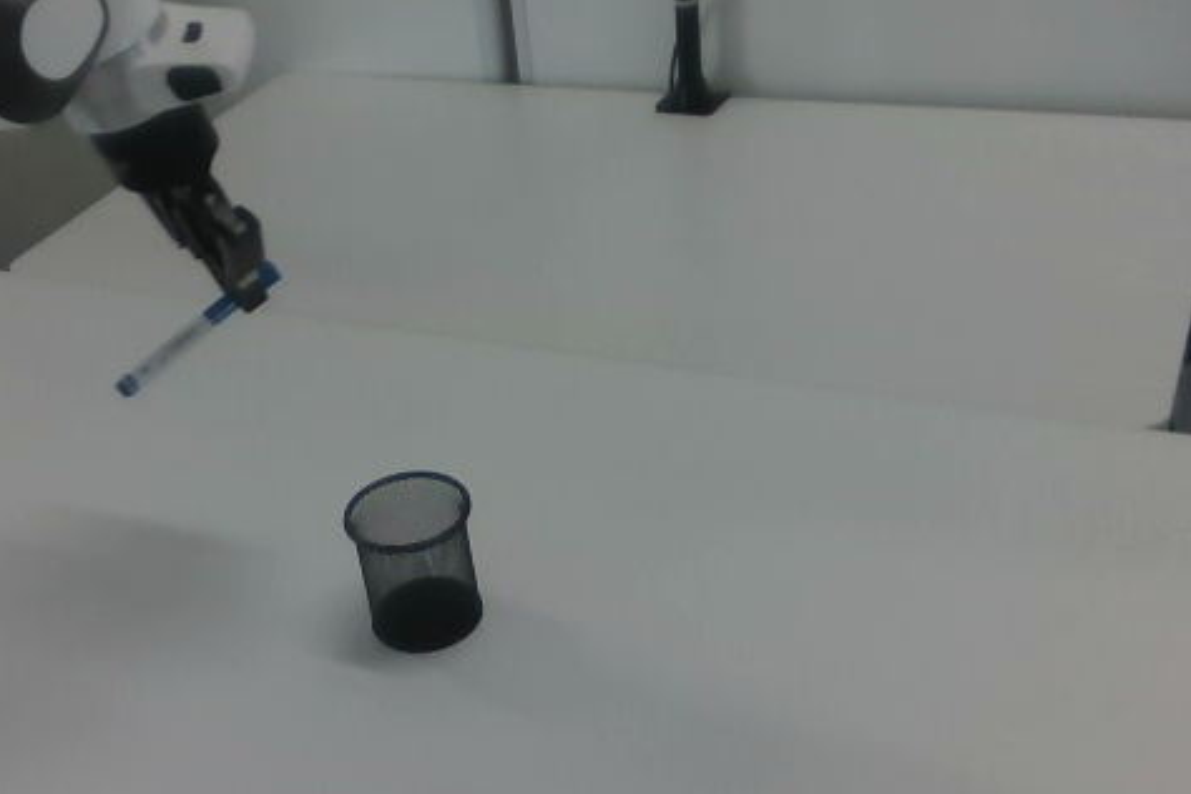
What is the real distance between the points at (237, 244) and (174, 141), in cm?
7.8
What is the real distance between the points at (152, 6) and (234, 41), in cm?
5.4
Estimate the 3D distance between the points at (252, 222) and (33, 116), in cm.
18.7
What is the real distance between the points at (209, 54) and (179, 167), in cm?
8.8
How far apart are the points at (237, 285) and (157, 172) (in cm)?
11.9
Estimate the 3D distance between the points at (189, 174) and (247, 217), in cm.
4.6
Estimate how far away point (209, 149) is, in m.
0.998
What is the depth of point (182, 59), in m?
0.926
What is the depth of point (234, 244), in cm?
100.5
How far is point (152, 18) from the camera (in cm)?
93.7
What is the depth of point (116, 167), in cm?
98.7
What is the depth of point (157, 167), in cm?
97.9
